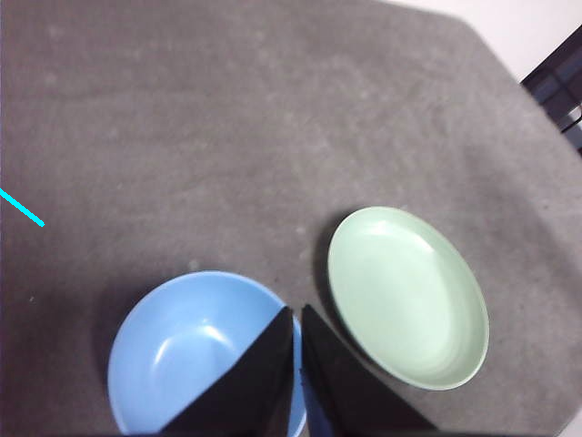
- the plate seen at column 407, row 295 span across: 0.198 m
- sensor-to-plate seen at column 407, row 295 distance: 0.453 m
